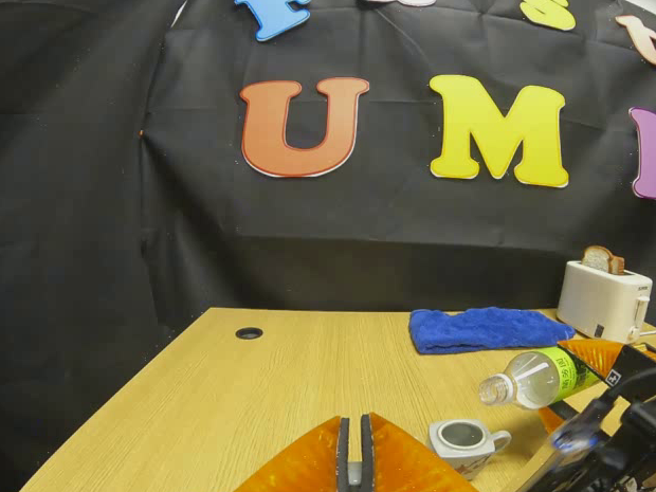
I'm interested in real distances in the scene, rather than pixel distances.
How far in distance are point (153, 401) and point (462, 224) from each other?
2.237 feet

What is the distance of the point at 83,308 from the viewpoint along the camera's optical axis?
1.937ft

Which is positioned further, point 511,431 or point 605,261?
point 605,261

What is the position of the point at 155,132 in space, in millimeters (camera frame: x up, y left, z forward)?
(344, 449, 754)

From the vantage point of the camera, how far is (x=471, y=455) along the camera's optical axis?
0.670 ft

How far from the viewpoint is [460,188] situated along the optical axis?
69.4 cm

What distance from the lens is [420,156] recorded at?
70.8cm

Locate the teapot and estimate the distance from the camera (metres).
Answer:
[463,439], 0.228 metres

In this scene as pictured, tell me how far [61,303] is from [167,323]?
308 mm

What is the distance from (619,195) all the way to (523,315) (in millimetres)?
456

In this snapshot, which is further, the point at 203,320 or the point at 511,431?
the point at 203,320

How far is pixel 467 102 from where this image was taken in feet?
2.22

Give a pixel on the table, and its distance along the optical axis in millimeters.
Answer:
[268,392], 405 millimeters

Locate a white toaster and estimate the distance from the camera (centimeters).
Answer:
(604, 301), 47.5 centimeters

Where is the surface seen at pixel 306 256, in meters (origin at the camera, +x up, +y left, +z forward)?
(-0.026, 0.049, 0.753)

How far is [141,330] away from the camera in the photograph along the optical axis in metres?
0.73

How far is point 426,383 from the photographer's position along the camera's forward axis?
0.43 metres

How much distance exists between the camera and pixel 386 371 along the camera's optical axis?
1.543ft

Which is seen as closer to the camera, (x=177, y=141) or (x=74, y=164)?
(x=74, y=164)

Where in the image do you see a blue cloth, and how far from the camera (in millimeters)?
[485,328], 556 millimeters

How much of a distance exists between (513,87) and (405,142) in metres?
0.33
